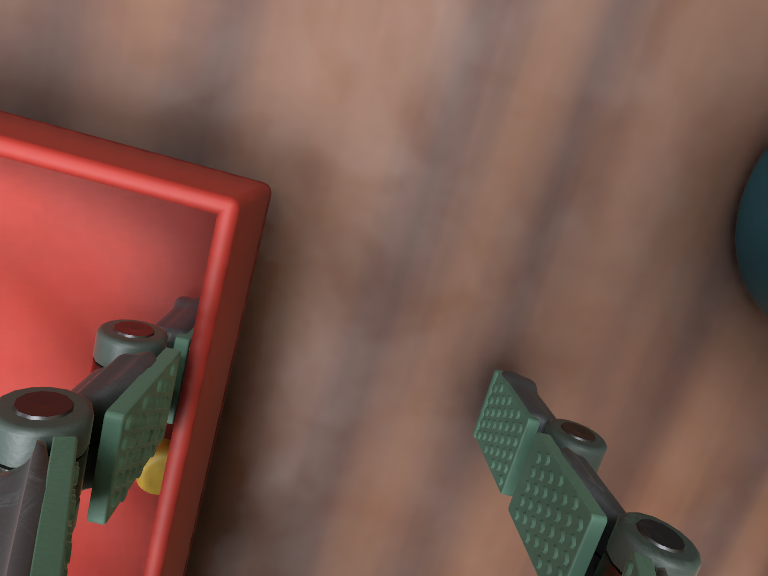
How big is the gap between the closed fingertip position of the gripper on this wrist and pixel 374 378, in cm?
3.0

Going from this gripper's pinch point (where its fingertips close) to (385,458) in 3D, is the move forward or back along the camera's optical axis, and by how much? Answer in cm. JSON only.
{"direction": "forward", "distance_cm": 3.8}

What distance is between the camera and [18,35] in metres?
0.168

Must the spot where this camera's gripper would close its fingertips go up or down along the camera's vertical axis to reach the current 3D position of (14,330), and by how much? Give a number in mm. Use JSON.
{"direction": "up", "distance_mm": 19}

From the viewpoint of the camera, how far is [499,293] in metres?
0.191

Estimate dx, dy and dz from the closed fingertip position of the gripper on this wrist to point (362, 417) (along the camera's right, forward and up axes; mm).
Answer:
(1, 33, -14)

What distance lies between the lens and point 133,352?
0.131 m

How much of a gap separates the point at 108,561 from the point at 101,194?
0.124 metres

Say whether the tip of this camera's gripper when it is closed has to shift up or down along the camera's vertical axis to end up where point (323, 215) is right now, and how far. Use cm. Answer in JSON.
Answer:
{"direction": "up", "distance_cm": 5.4}

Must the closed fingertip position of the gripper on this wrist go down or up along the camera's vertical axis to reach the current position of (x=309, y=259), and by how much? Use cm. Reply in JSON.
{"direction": "up", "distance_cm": 4.0}

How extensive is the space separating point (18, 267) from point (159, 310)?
0.123ft

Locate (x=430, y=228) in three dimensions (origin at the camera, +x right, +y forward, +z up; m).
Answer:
(0.015, 0.185, 0.019)

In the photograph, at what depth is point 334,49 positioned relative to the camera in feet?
0.561

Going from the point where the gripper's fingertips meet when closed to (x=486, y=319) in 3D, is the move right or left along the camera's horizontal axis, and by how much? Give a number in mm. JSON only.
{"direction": "right", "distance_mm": 43}

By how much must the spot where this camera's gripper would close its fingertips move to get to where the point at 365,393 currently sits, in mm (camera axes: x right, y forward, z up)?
(2, 31, -5)

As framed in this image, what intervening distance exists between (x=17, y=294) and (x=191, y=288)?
4.5 centimetres

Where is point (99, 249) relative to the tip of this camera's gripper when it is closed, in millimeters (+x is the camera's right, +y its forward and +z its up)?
(-70, -8, 42)

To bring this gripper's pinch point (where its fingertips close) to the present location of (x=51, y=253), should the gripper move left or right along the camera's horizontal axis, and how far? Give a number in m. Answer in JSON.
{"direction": "left", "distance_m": 0.081}

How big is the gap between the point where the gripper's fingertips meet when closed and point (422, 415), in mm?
43

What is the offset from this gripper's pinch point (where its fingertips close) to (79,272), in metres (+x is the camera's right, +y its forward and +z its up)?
(-0.076, -0.008, 0.035)
